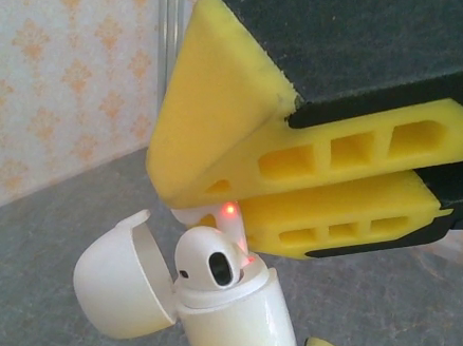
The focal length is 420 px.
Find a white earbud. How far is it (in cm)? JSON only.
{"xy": [207, 260], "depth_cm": 7.2}
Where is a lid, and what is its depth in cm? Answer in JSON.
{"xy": [123, 286], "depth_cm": 6.9}
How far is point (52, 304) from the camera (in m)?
0.475
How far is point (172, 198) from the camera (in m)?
0.086
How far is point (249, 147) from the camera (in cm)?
7.1
